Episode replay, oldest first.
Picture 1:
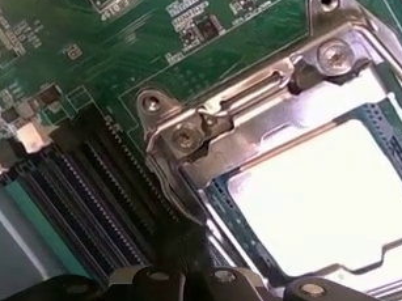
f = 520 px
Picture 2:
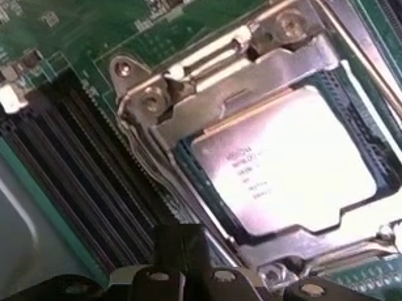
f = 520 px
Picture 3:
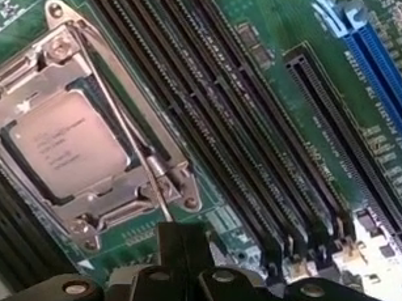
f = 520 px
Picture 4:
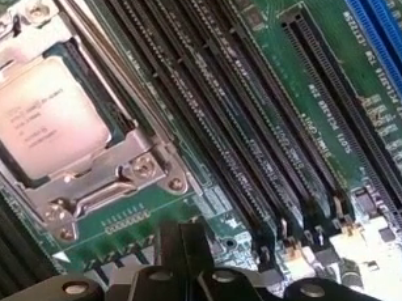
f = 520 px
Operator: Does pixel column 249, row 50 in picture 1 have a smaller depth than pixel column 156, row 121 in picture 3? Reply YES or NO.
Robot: YES
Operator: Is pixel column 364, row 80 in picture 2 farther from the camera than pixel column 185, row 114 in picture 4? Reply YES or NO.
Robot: NO
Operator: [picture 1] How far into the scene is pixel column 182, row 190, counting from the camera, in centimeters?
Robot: ~15.7 cm
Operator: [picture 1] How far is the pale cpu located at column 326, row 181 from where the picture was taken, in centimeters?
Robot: ~14.7 cm
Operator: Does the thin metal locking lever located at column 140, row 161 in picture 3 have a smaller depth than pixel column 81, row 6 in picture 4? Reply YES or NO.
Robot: NO
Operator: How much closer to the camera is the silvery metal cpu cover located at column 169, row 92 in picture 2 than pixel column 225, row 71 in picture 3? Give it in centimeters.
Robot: 3.3 cm
